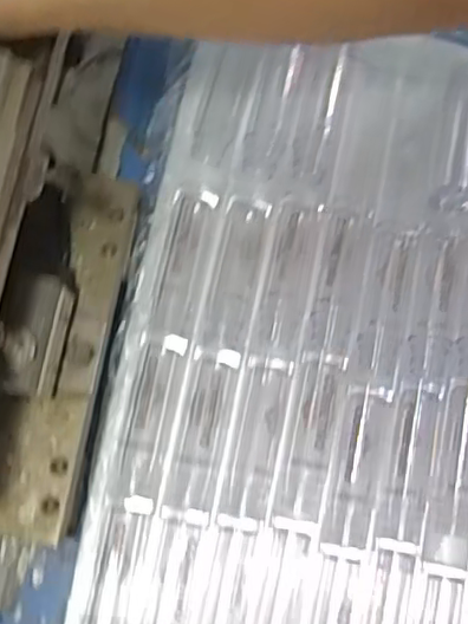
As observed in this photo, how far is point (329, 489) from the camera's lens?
38.0 centimetres

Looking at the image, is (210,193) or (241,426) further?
(210,193)

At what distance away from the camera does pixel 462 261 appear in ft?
1.38

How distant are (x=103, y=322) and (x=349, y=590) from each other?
0.19 meters

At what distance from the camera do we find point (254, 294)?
40.5 cm

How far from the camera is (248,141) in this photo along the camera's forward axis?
434 millimetres

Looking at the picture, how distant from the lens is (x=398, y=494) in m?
0.38

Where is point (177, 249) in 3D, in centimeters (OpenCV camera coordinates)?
(-3.1, -3.4, 41.6)

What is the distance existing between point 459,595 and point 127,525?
0.18 metres

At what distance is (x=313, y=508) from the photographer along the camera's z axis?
0.38 meters

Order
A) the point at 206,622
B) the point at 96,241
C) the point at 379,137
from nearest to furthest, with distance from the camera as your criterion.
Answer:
the point at 206,622 < the point at 96,241 < the point at 379,137

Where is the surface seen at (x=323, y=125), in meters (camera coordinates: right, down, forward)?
(0.054, -0.109, 0.439)

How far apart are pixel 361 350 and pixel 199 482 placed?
0.12 metres

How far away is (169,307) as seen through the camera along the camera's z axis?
1.344ft

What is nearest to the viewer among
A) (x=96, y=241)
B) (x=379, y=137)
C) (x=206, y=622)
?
(x=206, y=622)

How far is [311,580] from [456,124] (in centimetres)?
29.0

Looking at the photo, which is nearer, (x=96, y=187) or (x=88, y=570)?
(x=88, y=570)

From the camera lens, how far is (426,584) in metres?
0.37

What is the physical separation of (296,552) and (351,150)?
0.24 m

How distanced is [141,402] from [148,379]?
0.01 metres

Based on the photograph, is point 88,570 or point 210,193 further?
point 210,193

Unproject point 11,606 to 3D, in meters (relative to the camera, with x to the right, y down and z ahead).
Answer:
(-0.126, 0.169, 0.405)

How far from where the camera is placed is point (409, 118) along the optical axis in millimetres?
457
